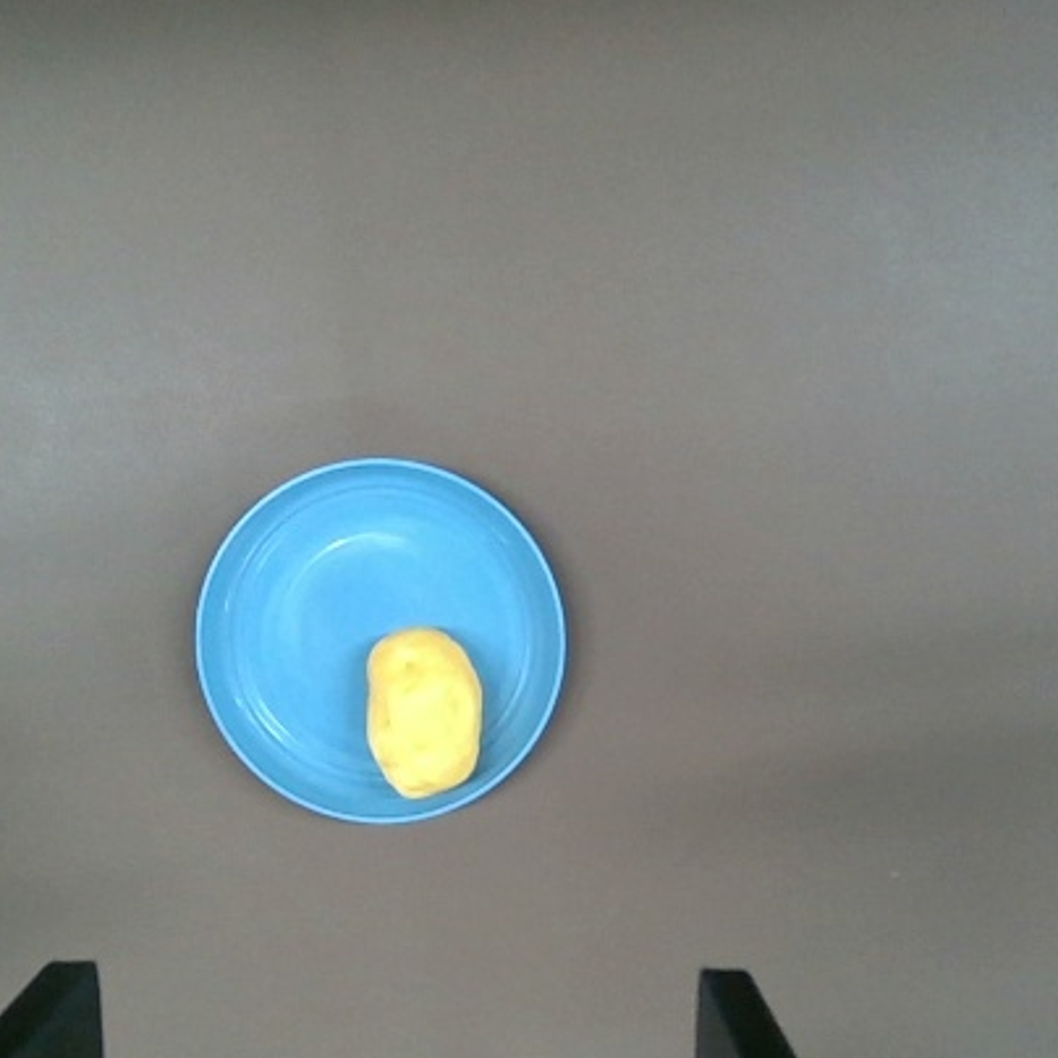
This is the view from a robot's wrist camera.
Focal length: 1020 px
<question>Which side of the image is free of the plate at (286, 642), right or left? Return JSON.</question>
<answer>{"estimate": "right"}</answer>
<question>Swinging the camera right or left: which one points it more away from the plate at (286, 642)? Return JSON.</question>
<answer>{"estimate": "right"}</answer>
